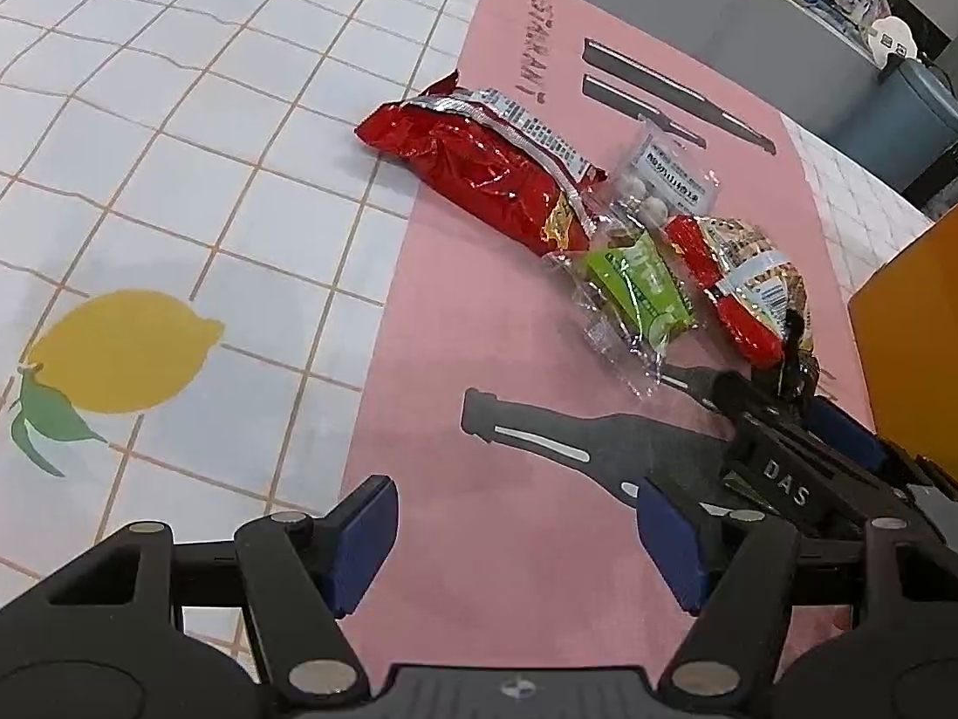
Is it a mistake to think the red-and-brown packet seen at (477, 146) is larger in real life than the green packet seen at (632, 276)?
No.
Suppose the red-and-brown packet seen at (477, 146) and the green packet seen at (632, 276) trade spots. Would the red-and-brown packet seen at (477, 146) then be the one farther left in the image?
No.
Should I tell someone to clear more table space for the red-and-brown packet seen at (477, 146) than for the green packet seen at (632, 276)?
Yes.
